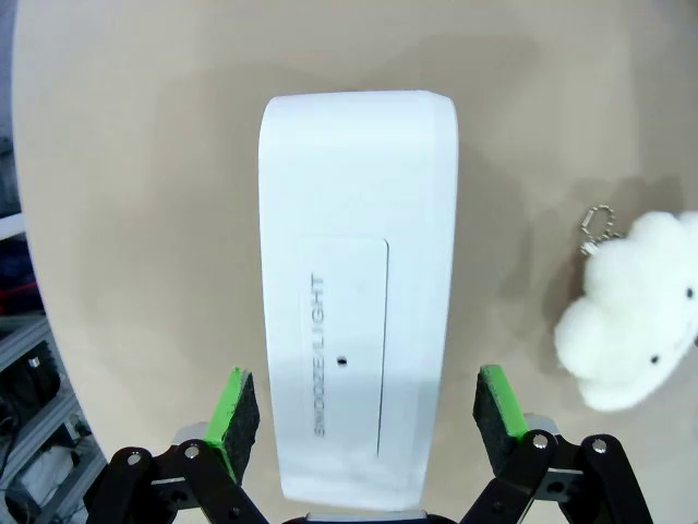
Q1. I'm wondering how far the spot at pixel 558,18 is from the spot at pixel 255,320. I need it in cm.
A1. 19.3 centimeters

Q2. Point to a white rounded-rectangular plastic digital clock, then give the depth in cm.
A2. 353,239, 9.1 centimeters

